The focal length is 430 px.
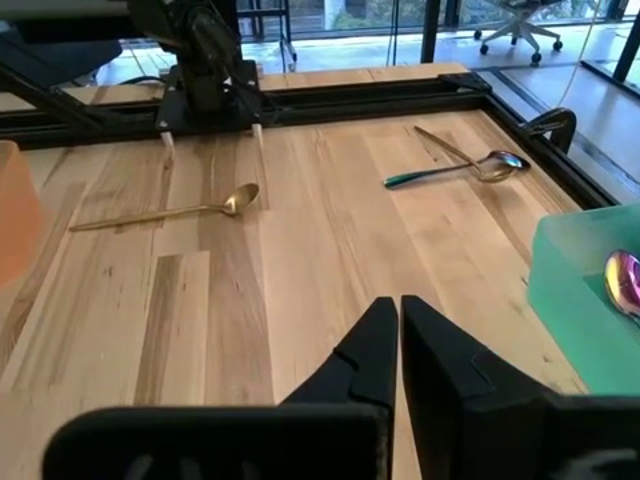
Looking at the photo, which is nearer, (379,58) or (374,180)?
(374,180)

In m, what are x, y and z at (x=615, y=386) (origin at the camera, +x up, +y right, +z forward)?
(-0.086, 0.174, 0.241)

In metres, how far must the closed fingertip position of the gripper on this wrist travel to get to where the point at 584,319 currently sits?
0.215

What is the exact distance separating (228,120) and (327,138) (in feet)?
0.401

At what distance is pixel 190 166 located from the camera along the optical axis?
50.0 cm

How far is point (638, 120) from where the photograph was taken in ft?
7.767

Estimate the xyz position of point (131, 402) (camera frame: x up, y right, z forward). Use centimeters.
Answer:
(-10.4, -12.0, 28.7)

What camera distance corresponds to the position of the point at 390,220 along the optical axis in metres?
0.415

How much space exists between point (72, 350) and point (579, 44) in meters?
4.089

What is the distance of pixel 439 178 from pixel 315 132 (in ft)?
0.574

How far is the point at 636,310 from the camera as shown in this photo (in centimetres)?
30.5

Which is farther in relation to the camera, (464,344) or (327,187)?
(327,187)

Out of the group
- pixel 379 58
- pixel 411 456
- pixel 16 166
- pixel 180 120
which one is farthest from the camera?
pixel 379 58

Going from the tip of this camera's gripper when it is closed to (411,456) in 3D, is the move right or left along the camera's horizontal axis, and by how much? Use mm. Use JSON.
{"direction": "right", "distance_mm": 34}

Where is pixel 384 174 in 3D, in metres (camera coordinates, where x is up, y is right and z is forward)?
(0.073, 0.072, 0.476)

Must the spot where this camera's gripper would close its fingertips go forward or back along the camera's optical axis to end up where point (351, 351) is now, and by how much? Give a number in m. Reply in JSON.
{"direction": "back", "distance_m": 0.035}

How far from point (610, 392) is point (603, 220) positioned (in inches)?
5.23

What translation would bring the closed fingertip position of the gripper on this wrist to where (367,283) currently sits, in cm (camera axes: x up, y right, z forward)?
(-1.7, 2.0, 24.6)

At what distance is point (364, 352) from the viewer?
2.87 inches

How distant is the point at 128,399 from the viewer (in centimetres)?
28.8

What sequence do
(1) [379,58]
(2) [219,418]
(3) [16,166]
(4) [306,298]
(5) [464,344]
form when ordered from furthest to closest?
(1) [379,58] → (3) [16,166] → (4) [306,298] → (5) [464,344] → (2) [219,418]

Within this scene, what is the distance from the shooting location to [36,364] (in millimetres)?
312

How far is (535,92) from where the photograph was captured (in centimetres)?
269.3

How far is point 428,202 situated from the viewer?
43.5 cm

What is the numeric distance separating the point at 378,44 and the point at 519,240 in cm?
330.4

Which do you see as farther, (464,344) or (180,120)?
(180,120)

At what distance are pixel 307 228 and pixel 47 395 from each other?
0.231 m
